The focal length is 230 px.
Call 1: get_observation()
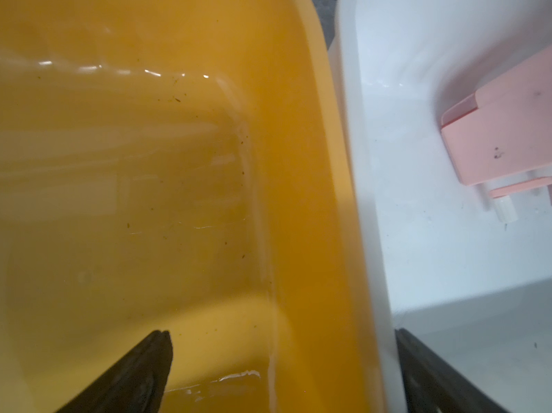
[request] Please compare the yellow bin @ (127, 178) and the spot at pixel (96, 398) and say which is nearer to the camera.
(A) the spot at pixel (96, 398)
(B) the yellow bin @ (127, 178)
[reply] A
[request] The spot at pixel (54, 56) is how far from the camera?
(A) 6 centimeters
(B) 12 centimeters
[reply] B
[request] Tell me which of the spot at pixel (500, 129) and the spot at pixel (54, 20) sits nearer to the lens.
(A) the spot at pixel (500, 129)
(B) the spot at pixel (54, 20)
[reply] B
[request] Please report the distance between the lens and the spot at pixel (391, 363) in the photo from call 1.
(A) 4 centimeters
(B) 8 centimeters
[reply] B
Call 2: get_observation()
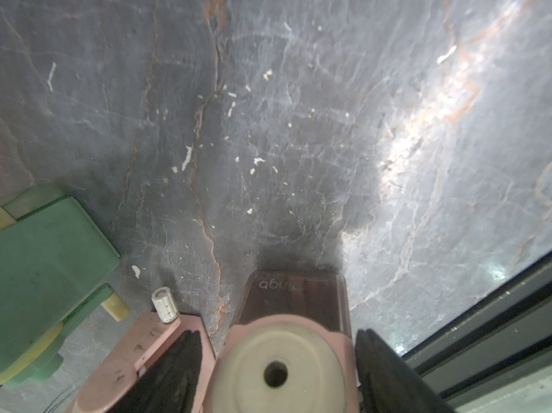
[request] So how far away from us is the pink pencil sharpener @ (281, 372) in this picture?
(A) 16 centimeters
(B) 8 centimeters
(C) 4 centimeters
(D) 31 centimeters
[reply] B
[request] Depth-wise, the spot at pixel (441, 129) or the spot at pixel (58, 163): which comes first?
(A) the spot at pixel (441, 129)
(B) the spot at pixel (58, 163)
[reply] A
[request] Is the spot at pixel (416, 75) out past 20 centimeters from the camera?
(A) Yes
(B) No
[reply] B
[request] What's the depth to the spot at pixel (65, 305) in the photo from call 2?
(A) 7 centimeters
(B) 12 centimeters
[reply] B
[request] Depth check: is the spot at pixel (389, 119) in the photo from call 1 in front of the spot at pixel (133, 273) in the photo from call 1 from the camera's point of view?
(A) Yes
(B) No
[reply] B
